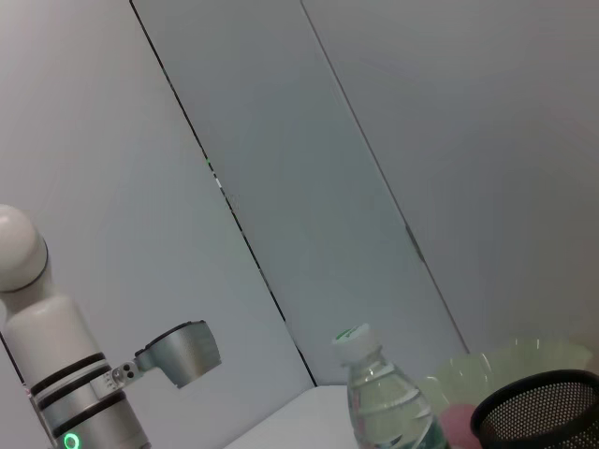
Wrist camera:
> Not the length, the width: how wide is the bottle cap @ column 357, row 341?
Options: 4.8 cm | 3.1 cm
3.1 cm
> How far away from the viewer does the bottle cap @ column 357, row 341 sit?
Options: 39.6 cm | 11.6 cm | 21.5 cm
39.6 cm
